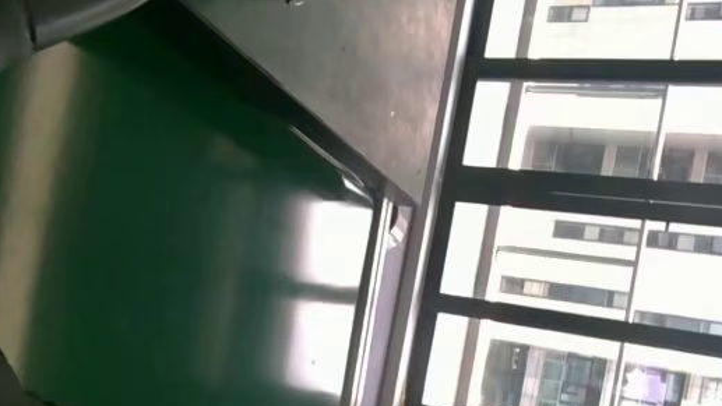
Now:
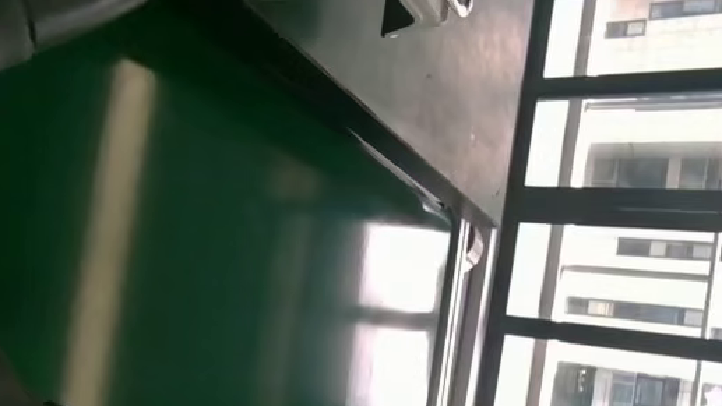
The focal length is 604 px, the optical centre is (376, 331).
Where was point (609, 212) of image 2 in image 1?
[543, 196]
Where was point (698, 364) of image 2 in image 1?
[621, 346]
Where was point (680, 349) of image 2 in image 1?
[606, 331]
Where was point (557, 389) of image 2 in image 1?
[490, 367]
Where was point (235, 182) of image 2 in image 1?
[130, 149]
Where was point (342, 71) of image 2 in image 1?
[246, 40]
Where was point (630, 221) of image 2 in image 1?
[562, 205]
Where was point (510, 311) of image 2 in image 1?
[444, 289]
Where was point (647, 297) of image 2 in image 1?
[578, 280]
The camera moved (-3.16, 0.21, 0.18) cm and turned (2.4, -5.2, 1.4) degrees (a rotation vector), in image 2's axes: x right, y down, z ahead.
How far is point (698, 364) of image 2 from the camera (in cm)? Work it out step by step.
In image 1: (621, 346)
Lens distortion: small
With the camera's turn undone = (621, 346) rotated by (-2.4, 5.2, -1.4) degrees = (689, 366)
Parallax in x = 689 - 698 = -9 px, too small to triangulate
Depth by eye ≈ 209.4 cm
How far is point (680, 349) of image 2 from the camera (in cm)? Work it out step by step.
In image 1: (606, 331)
Lens distortion: small
With the camera's turn undone = (606, 331) rotated by (-2.4, 5.2, -1.4) degrees = (672, 350)
Parallax in x = 672 - 680 = -8 px, too small to triangulate
Depth by eye ≈ 212.6 cm
